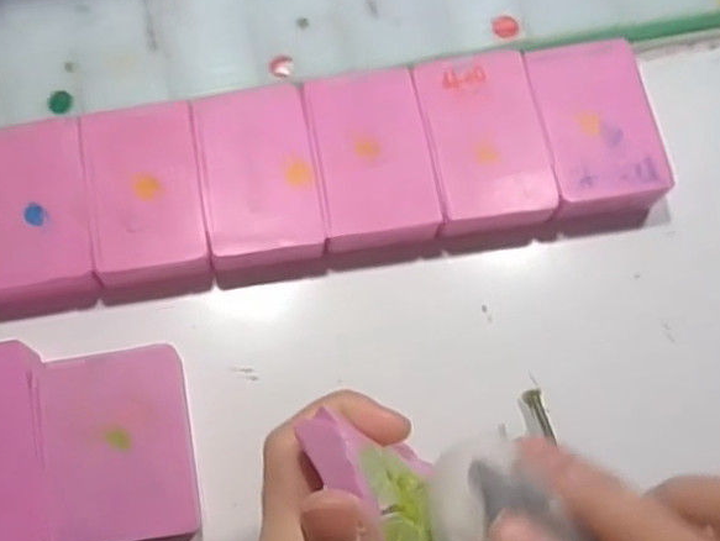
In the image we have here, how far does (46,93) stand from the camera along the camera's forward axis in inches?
11.95

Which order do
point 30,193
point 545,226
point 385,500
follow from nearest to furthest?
1. point 385,500
2. point 30,193
3. point 545,226

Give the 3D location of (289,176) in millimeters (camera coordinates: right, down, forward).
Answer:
(-28, -36, 290)

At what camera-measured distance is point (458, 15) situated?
1.103ft

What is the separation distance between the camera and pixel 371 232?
0.950ft

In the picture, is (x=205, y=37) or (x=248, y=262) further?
(x=205, y=37)

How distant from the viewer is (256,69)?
31.8 cm

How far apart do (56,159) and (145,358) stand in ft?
0.295

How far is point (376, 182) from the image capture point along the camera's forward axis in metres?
0.293

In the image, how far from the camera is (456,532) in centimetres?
18.5

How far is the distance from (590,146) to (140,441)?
0.206 m

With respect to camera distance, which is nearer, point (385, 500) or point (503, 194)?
point (385, 500)

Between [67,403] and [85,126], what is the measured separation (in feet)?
0.369

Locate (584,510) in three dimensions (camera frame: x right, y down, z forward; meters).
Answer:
(0.054, 0.059, 0.184)

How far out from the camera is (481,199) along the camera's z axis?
11.64 inches

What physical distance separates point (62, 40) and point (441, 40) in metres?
0.162

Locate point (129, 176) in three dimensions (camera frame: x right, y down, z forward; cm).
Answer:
(-9.2, -3.7, 28.5)

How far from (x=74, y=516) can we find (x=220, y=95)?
173 millimetres

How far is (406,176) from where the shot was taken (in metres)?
0.295

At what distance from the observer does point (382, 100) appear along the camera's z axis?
0.303 m

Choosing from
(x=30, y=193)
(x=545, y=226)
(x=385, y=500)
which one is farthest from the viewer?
(x=545, y=226)

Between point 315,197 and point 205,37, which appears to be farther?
point 205,37

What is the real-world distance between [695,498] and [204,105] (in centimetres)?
21.8
